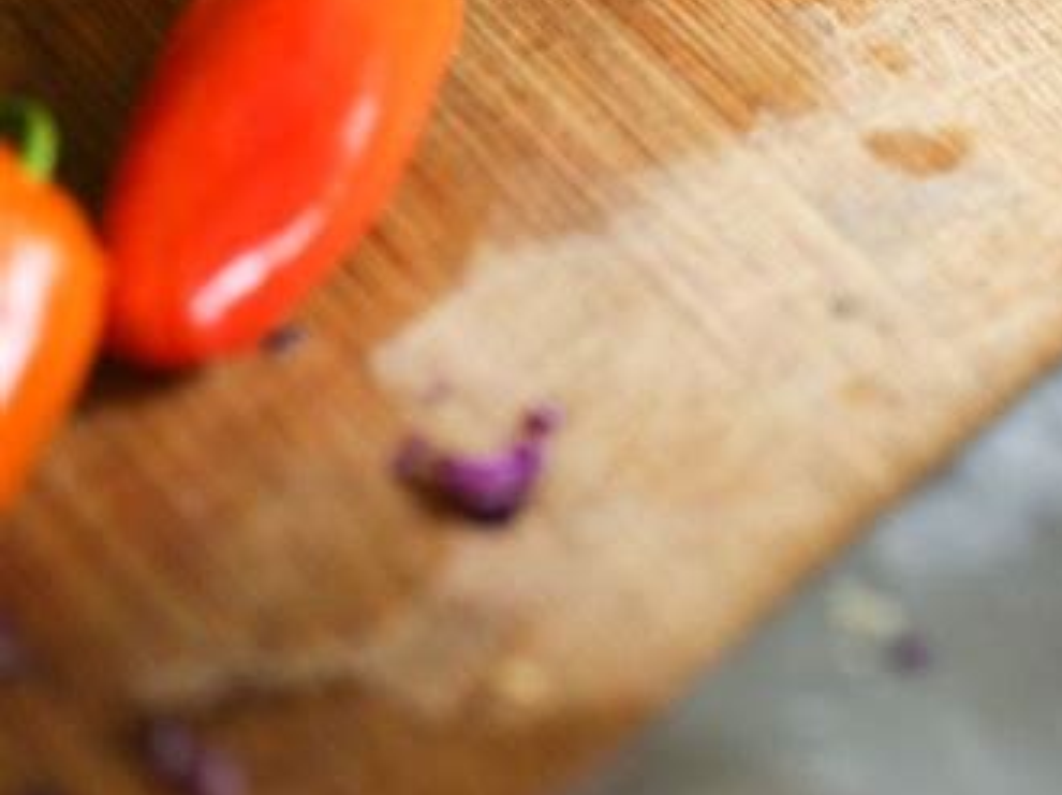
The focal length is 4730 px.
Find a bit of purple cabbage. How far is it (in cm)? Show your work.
Location: (484, 471)
Edge pixels: (400, 481), (545, 458)
Size in the image = √((545 - 400)² + (481 - 458)²) = 147 px
Physical size ≈ 1.6 cm
Distance = focal length × physical size / size in the image = 4730 × 1.6 / 147 = 51.5 cm
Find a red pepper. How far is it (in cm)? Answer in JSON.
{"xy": [275, 111], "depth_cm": 53.8}
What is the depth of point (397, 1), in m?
0.548
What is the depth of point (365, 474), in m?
0.526
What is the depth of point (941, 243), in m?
0.561
